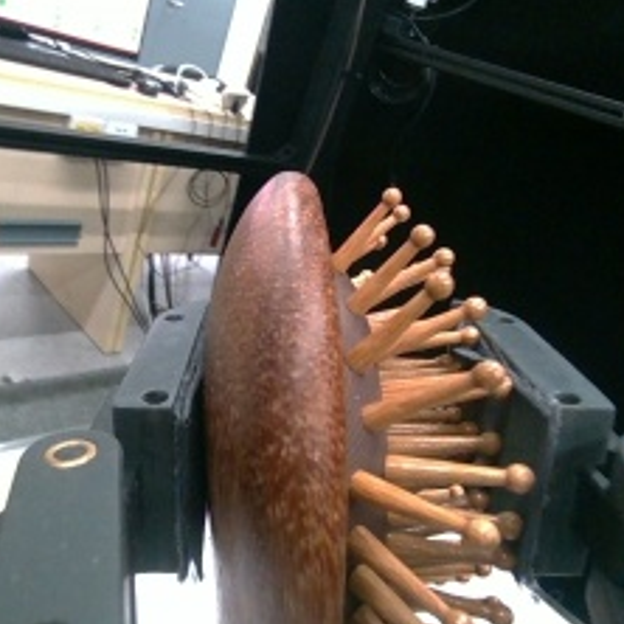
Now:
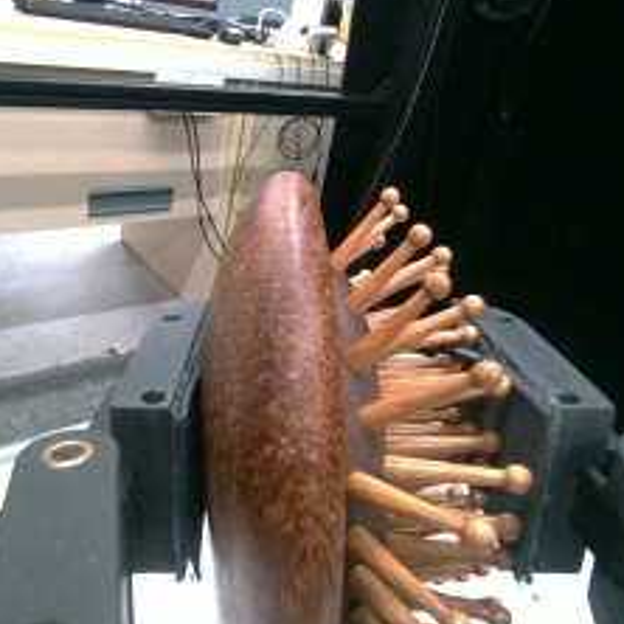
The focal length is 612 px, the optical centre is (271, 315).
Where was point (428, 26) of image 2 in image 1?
[326, 102]
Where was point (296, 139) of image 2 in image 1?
[205, 187]
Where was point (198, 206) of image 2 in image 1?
[104, 243]
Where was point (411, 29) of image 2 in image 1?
[312, 103]
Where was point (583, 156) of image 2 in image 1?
[454, 229]
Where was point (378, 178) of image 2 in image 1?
hidden
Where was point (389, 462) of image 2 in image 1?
moved
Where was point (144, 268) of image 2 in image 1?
[49, 298]
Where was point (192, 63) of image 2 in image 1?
[108, 109]
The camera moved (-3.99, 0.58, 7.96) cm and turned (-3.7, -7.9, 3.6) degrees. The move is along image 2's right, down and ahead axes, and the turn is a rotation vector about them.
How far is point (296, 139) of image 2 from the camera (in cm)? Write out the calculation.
In image 1: (205, 187)
Lens distortion: small
With the camera's turn undone = (205, 187) rotated by (3.7, 7.9, -3.6) degrees = (280, 148)
Disparity in x = 280 − 296 = -16 px
Pixels from centre = 280 − 271 = 9 px
Depth = (focal length × move right − pixels from centre × move ahead) ÷ disparity = (612 × (-3.99) − 9 × 7.96) ÷ (-16) = (-2441.88 − 71.64) ÷ (-16) = -2513.52 ÷ (-16) = 157.1 cm
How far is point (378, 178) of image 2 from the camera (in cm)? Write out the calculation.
In image 1: hidden, so can't triangulate
Estimated depth ≈ 133.7 cm
